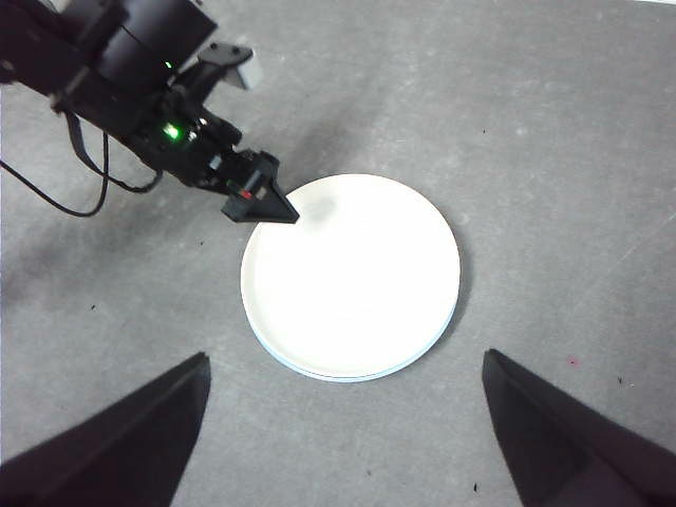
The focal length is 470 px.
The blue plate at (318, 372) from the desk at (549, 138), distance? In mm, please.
358 mm
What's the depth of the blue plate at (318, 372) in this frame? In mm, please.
402 mm
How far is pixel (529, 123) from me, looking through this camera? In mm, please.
543 mm
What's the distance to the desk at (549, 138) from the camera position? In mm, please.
528 mm
